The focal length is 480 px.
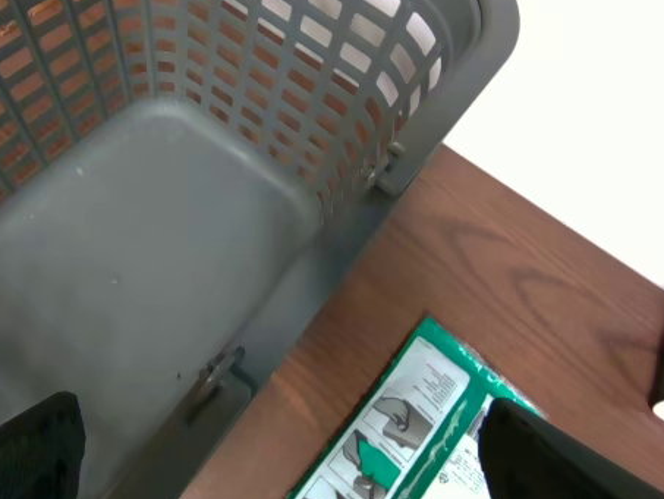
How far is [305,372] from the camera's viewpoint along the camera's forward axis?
42.5 cm

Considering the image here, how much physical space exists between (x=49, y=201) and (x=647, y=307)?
627 mm

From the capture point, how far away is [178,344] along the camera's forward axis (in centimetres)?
39.8

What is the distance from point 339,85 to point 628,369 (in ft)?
1.36

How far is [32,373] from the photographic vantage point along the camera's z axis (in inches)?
14.13

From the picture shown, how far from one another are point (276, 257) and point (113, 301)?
0.496 feet

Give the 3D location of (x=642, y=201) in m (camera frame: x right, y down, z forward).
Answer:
(0.310, -0.048, 0.507)

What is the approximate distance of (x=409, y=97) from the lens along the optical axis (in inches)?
11.83

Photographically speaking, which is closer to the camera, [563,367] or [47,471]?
[47,471]

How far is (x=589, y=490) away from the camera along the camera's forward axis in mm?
66

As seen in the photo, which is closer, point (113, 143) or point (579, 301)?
point (113, 143)

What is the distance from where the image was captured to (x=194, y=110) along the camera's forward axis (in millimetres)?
476

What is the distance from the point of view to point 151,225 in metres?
0.43

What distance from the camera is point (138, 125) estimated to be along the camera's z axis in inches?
18.27

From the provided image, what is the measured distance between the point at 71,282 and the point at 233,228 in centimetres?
15.3

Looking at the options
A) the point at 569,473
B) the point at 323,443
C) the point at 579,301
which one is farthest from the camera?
the point at 579,301

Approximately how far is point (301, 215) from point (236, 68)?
0.15m

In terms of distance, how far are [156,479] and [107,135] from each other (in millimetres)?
402

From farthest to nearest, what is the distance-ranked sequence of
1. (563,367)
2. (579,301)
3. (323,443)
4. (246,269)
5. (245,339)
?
1. (579,301)
2. (563,367)
3. (246,269)
4. (323,443)
5. (245,339)

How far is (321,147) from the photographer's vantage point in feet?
1.37

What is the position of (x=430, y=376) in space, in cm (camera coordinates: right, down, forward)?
(8.7, 11.5, 43.9)

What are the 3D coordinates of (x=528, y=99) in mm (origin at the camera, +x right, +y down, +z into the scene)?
(191, -148, 489)

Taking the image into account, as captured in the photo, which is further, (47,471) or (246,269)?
(246,269)
